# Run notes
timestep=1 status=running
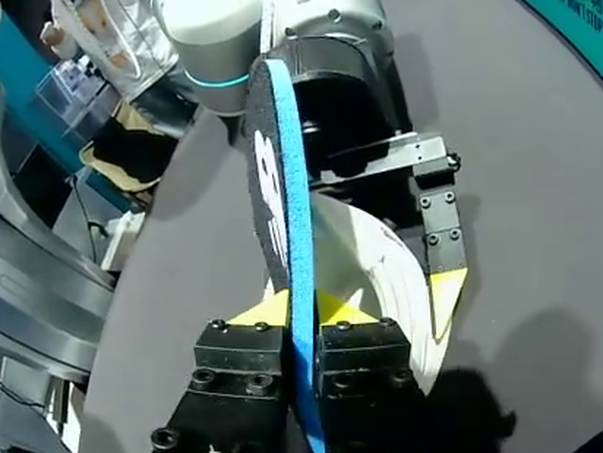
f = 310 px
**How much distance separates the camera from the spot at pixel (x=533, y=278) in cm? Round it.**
16 cm

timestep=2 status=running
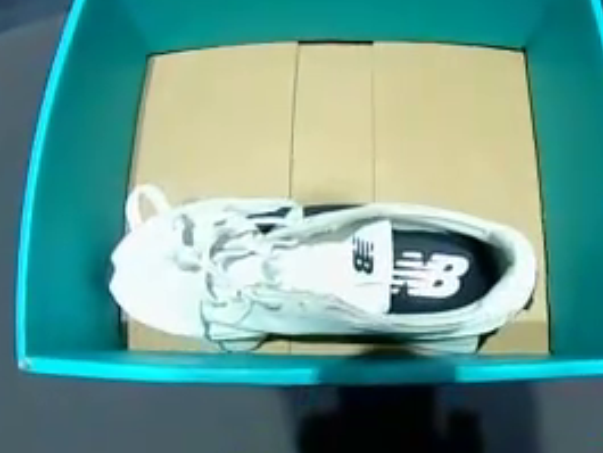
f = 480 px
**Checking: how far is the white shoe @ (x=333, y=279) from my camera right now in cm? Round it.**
27 cm

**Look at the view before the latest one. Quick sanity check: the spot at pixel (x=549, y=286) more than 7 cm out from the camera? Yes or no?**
Yes

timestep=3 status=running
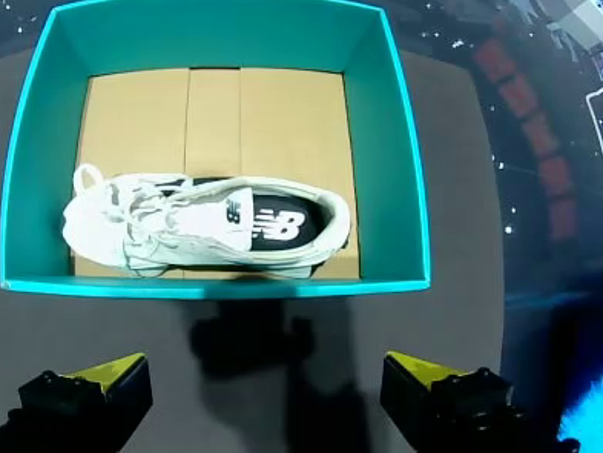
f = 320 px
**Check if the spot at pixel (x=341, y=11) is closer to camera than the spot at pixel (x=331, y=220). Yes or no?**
No

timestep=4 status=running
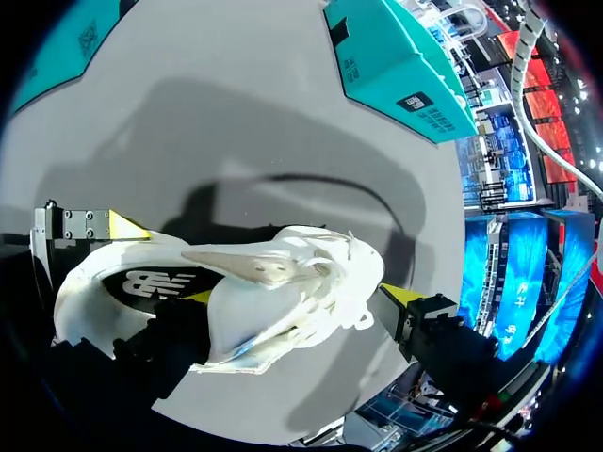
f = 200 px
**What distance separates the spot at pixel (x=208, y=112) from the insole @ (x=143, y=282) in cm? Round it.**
17 cm

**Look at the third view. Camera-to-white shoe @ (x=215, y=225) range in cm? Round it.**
26 cm

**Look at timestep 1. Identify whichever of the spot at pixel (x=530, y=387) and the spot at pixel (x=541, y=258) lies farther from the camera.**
The spot at pixel (x=541, y=258)

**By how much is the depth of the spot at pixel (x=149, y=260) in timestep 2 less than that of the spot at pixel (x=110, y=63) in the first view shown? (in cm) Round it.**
63 cm

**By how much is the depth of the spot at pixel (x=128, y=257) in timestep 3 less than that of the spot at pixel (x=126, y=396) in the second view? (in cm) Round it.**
10 cm

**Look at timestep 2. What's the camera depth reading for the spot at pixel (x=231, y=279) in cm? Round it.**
28 cm

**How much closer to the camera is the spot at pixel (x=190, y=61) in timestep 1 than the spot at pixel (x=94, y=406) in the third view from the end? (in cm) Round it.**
11 cm

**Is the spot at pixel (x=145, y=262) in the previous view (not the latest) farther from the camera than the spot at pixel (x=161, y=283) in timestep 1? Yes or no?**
No

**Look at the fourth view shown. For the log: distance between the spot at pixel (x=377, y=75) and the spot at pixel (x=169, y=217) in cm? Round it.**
31 cm

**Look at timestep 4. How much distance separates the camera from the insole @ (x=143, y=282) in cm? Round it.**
10 cm

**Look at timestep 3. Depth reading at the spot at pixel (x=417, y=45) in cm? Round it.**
50 cm

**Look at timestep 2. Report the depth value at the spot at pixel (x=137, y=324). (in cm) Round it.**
38 cm

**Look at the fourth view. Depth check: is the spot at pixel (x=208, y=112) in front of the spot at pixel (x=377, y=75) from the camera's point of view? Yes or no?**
Yes

